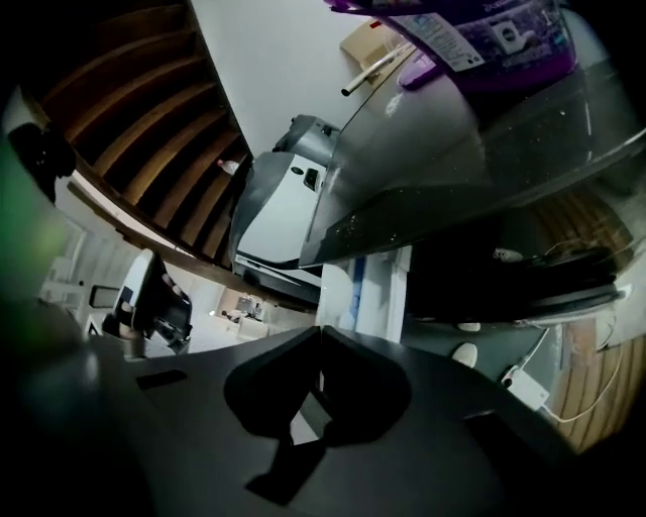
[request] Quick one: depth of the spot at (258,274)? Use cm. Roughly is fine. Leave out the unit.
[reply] 70
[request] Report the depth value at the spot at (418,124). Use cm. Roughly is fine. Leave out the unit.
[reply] 12
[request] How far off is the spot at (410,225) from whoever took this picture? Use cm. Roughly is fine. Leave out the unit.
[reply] 10
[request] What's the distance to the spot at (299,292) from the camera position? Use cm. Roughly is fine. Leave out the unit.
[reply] 81
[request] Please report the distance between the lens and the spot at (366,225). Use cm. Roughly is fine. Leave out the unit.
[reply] 15
